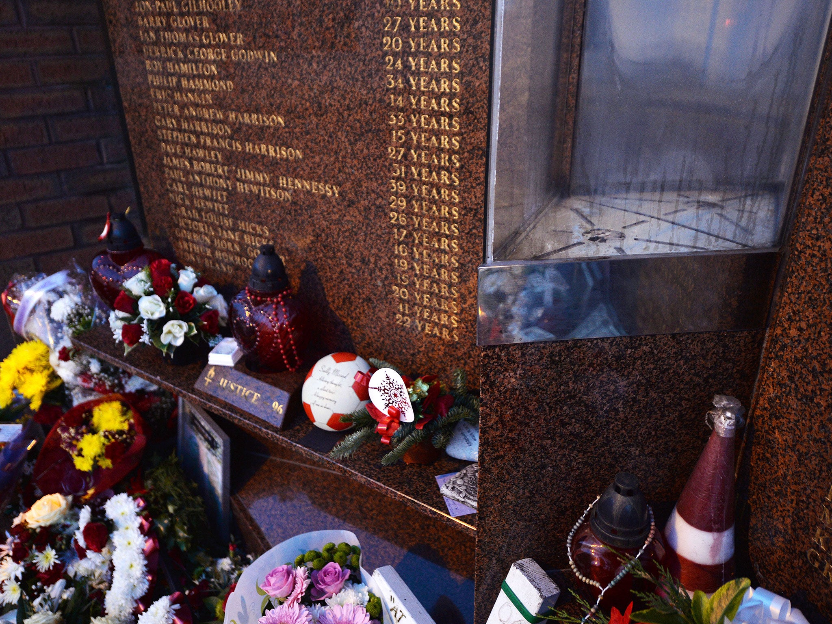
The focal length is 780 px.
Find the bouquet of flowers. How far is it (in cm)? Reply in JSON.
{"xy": [426, 414], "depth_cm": 133.4}
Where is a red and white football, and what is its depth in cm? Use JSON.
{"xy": [333, 390], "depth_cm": 142.5}
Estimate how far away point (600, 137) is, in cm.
101.3
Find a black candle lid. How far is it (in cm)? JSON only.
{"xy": [621, 514], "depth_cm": 105.4}
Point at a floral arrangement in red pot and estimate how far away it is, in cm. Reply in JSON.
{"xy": [167, 308], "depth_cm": 165.3}
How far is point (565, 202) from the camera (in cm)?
105.6
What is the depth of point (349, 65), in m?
1.358
